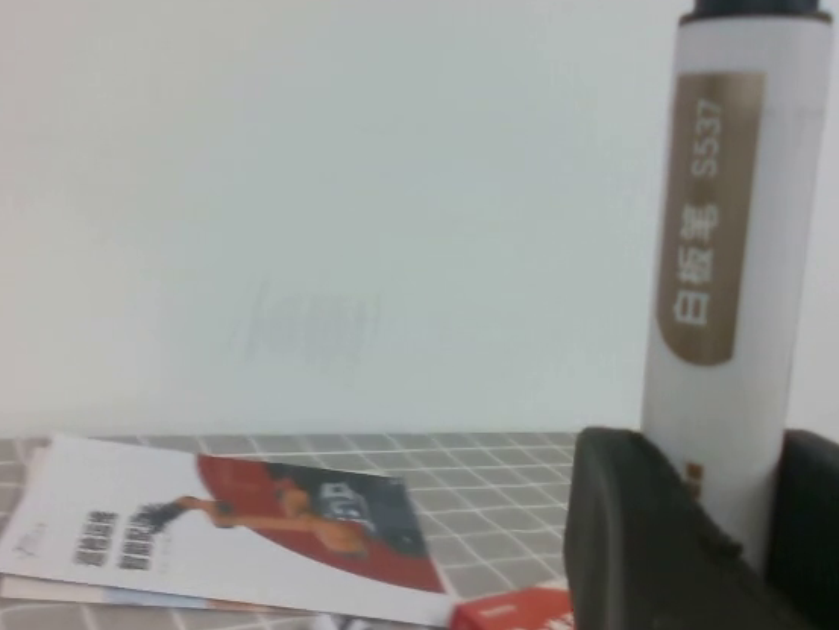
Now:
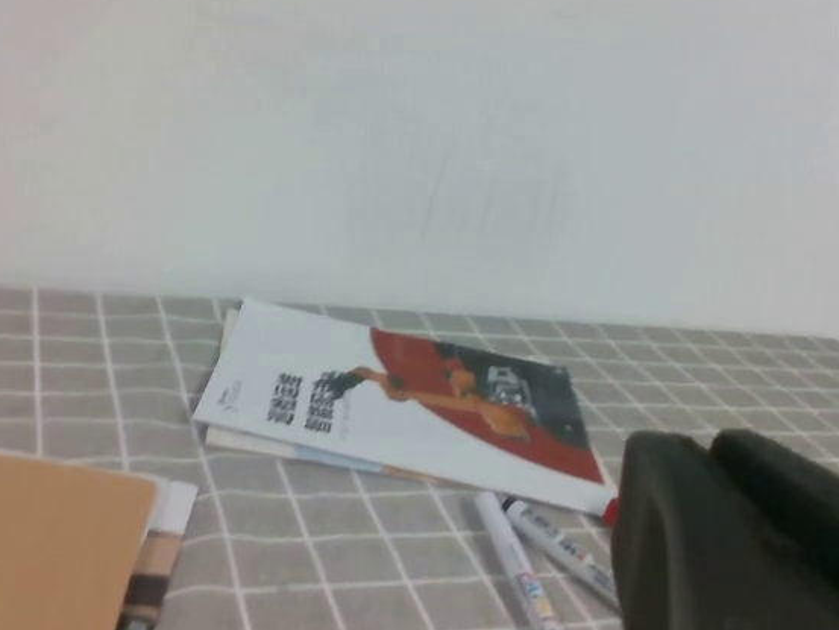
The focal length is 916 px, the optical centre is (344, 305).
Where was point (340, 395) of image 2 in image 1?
[160, 528]
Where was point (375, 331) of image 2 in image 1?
[201, 457]
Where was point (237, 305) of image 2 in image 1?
[45, 443]
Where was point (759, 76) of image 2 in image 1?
[551, 184]
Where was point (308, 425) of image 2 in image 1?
[123, 565]
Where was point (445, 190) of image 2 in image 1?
[264, 305]
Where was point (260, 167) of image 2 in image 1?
[63, 291]
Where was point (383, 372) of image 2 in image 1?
[209, 500]
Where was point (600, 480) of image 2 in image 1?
[441, 590]
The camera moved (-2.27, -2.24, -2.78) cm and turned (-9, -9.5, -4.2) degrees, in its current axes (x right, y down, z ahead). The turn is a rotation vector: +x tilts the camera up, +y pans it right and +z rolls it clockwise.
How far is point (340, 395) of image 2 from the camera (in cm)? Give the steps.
In image 1: (160, 528)
Lens distortion: small
Corrected for the turn = (160, 528) rotated by (9, 9.5, 4.2) degrees = (307, 369)
Parallax in x = 307 - 340 = -33 px
Pixels from centre = 307 - 344 = -37 px
Depth = (focal length * move right - pixels from centre * move ahead) / parallax = (916 * (-2.27) - (-37) * (-2.78)) / (-33) = (-2079.32 - 102.86) / (-33) = -2182.18 / (-33) = 66.1 cm
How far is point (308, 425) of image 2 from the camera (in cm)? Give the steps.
In image 1: (123, 565)
Lens distortion: small
Corrected for the turn = (123, 565) rotated by (9, 9.5, 4.2) degrees = (271, 400)
Parallax in x = 271 - 308 = -37 px
Pixels from centre = 271 - 344 = -73 px
Depth = (focal length * move right - pixels from centre * move ahead) / parallax = (916 * (-2.27) - (-73) * (-2.78)) / (-37) = (-2079.32 - 202.94) / (-37) = -2282.26 / (-37) = 61.7 cm
